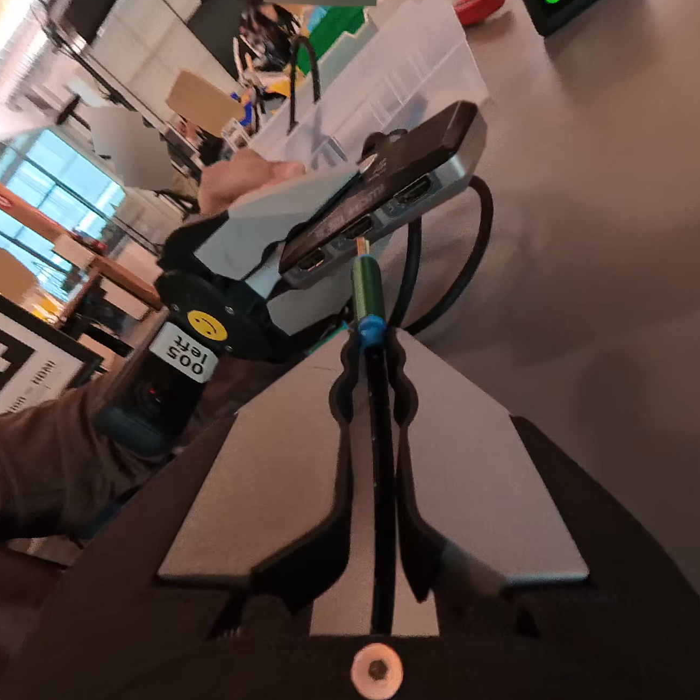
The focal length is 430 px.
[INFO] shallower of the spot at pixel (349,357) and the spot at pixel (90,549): the spot at pixel (90,549)
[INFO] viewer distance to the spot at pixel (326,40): 1.073 m
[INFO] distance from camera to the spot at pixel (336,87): 0.358 m
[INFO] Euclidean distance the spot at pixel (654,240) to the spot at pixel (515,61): 0.304 m
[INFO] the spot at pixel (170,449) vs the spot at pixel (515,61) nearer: the spot at pixel (170,449)
